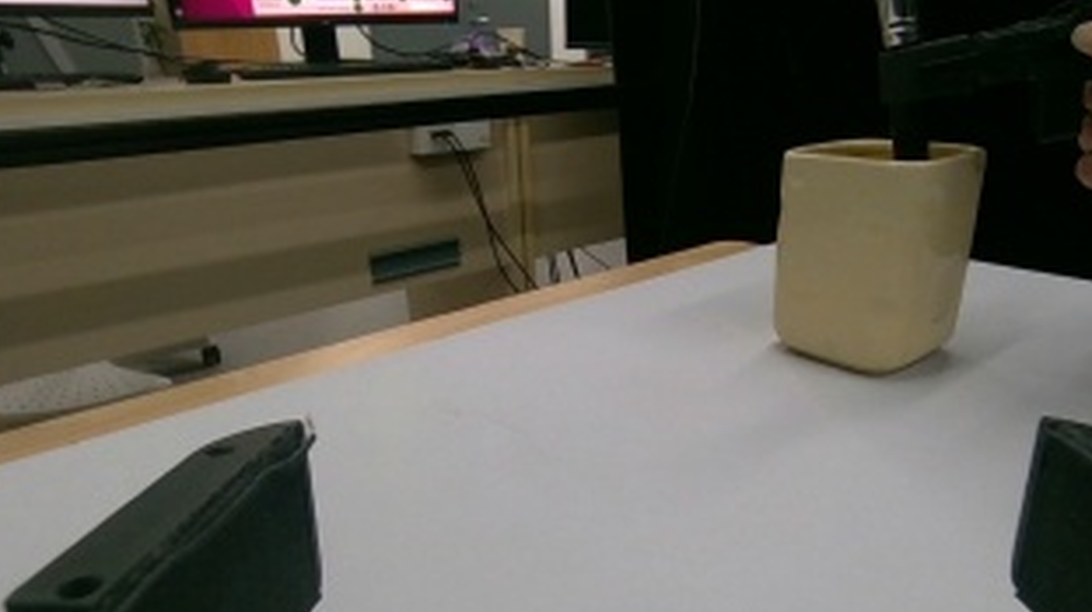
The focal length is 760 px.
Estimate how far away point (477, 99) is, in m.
1.229
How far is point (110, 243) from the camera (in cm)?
122.7
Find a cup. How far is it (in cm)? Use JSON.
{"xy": [876, 222], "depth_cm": 36.5}
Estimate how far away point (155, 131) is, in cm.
95.2
